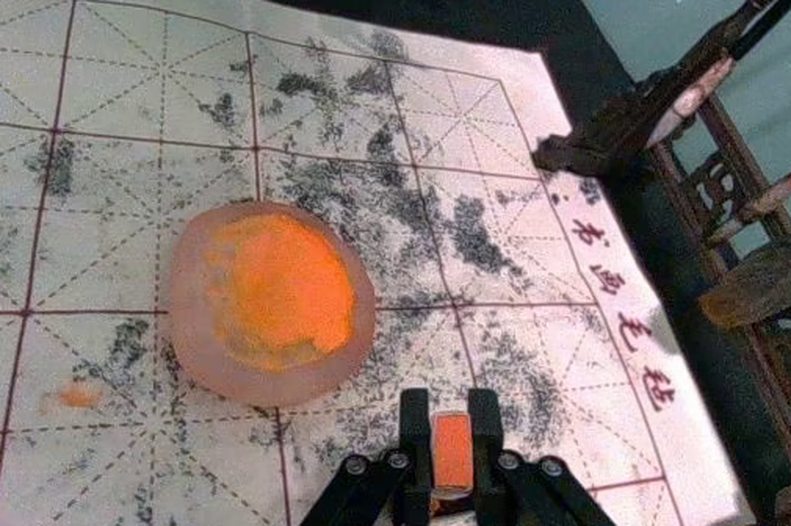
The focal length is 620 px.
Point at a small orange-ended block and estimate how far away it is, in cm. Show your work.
Position in the image: (451, 428)
Endpoints: (450, 412), (454, 498)
Size in the image = √((454 − 450)² + (498 − 412)²) = 86 px
Physical size ≈ 2.0 cm
Distance = focal length × physical size ÷ size in the image = 620 × 2.0 ÷ 86 = 14.4 cm
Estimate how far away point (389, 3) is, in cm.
48.8
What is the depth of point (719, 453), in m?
0.342
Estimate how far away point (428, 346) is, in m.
0.313
